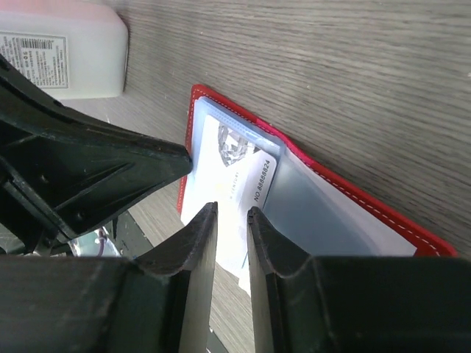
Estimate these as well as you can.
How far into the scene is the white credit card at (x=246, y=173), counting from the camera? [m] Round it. 0.15
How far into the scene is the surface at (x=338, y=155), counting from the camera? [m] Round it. 0.12
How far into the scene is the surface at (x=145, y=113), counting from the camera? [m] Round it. 0.26
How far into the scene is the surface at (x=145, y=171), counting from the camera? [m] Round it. 0.17
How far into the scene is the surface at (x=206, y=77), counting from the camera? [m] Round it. 0.18
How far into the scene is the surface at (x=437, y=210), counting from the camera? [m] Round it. 0.09
